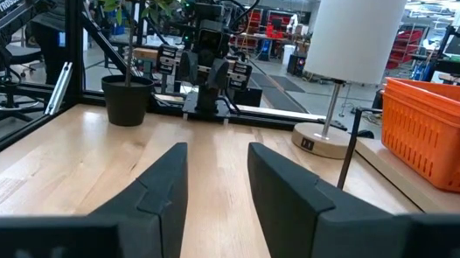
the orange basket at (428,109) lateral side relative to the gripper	right
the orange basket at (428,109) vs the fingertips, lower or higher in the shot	higher
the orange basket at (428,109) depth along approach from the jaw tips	12.0 cm
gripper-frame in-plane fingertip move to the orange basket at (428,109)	right: 18.3 cm, down: 2.3 cm
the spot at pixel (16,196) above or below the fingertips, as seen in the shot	below
